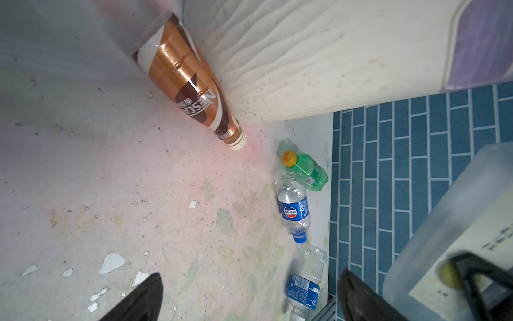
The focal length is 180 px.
1. Is the brown bottle at pixel (168, 57) located on the left relative to the gripper in this image? Return JSON.
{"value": true}
2. how far forward must the claw go to be level with the brown bottle at pixel (168, 57)
Measure in millimeters. Return JSON.
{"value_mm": 138}
3. which way in the cam pic up or down so the jaws face the brown bottle at pixel (168, 57)
Return JSON.
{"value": "up"}
